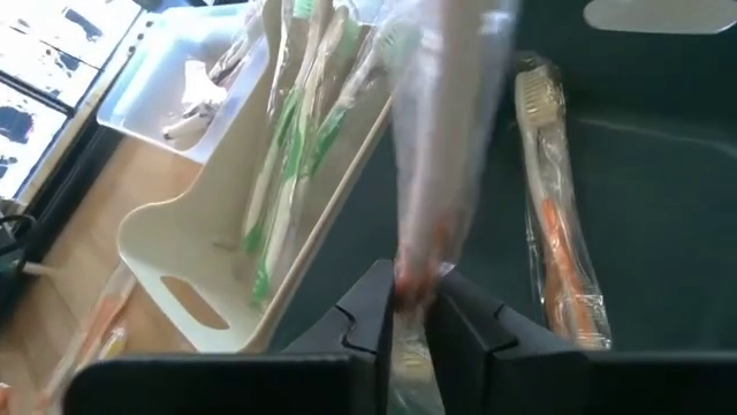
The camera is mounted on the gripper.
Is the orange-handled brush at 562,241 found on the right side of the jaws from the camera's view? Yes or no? yes
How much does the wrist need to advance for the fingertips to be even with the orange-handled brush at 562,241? approx. 4.1 centimetres
